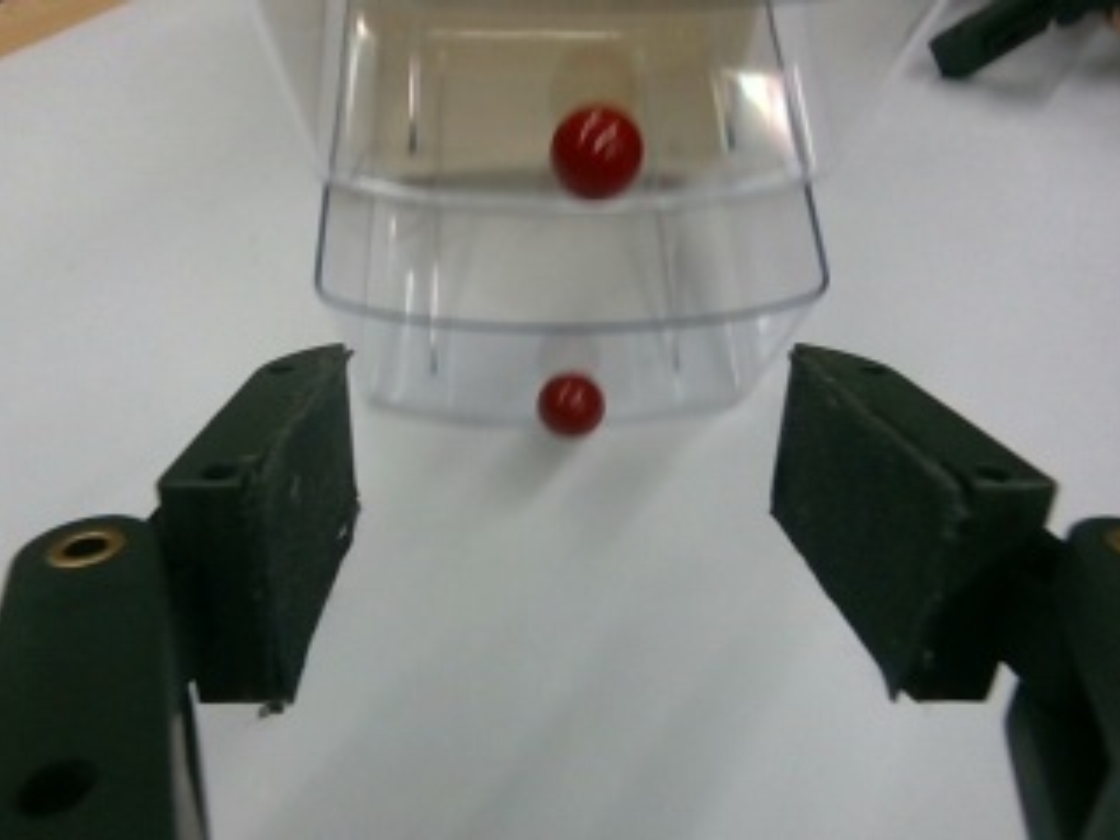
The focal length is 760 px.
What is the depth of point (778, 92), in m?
0.334
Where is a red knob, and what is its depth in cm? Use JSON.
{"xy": [572, 407], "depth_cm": 19.0}
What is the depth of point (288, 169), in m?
0.300
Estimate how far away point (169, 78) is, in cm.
33.9
